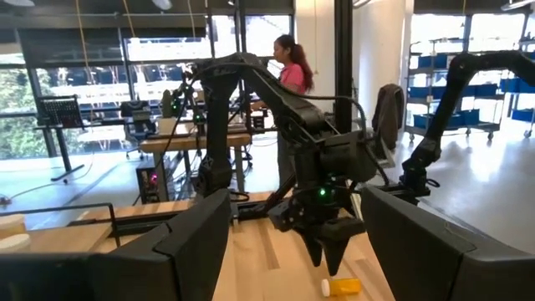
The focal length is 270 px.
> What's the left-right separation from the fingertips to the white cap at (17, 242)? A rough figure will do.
Left 27 cm
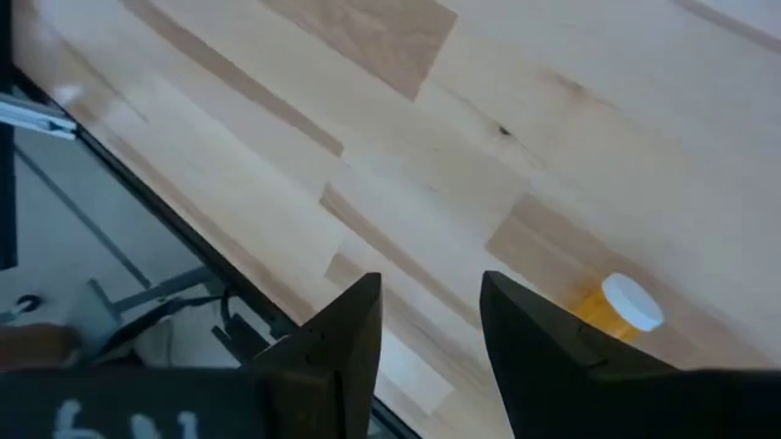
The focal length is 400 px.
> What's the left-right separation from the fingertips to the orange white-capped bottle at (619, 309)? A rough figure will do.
Right 8 cm
